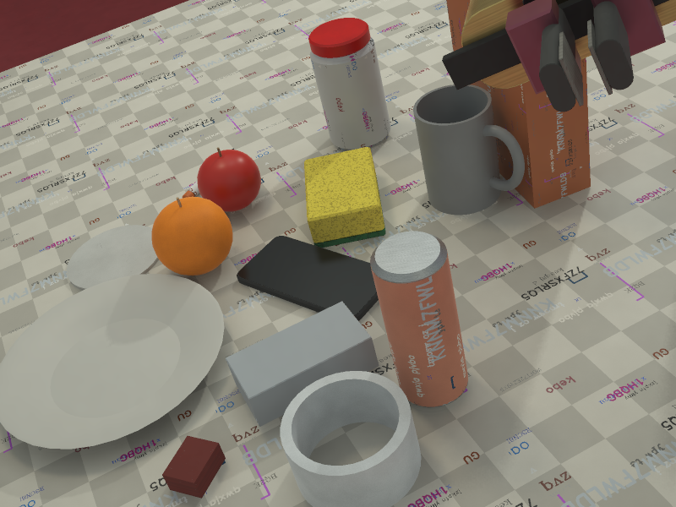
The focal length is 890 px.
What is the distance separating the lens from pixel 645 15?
0.320 metres

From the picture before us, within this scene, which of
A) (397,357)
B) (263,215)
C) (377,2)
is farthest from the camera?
(377,2)

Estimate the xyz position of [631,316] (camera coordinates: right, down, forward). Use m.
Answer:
(0.231, 0.049, 0.698)

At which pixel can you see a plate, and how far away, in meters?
[109, 361], 0.778 meters

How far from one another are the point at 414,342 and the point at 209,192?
1.149 feet

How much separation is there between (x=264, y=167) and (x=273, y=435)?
382 mm

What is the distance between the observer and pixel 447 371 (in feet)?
2.109

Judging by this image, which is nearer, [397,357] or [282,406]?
[397,357]

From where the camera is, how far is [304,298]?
78.3 centimetres

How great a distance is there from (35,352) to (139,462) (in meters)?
0.176

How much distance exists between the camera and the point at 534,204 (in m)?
0.822

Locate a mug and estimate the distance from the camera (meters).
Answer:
(463, 149), 0.796 meters

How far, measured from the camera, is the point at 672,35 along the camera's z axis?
101.9 centimetres

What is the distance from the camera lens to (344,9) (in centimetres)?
126.2

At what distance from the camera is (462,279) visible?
77.2 centimetres

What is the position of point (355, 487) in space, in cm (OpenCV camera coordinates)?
(1.1, 15.5, 58.6)

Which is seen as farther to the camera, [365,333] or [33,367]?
[33,367]

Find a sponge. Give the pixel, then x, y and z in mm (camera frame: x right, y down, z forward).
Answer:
(343, 198), at (5, -52, 840)

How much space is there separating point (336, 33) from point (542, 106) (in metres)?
0.248

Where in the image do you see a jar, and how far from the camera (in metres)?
[349, 83], 0.910 metres

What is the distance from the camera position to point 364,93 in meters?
0.921
